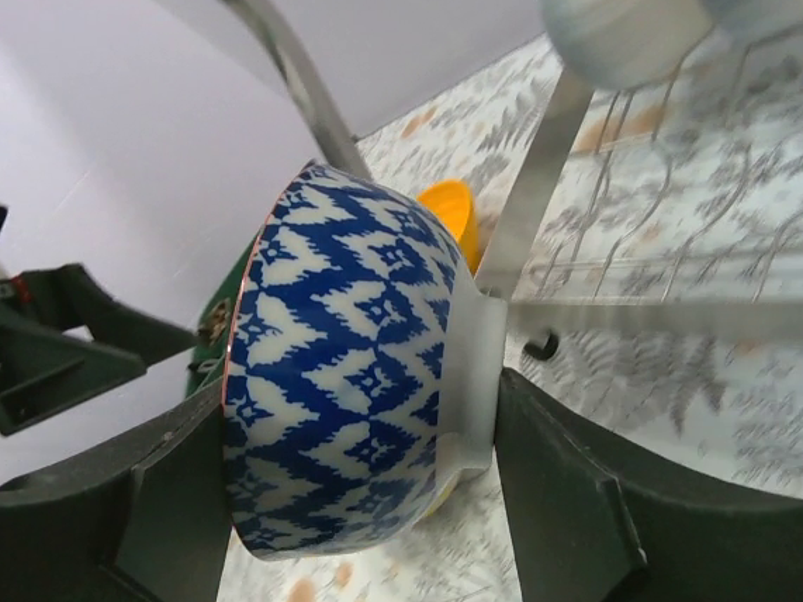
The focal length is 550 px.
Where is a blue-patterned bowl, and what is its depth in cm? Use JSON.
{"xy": [366, 350], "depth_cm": 12.0}
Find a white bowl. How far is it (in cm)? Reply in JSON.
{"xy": [622, 21], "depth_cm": 27.6}
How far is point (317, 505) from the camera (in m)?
0.12
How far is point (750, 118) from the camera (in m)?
0.31
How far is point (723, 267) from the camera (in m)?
0.28
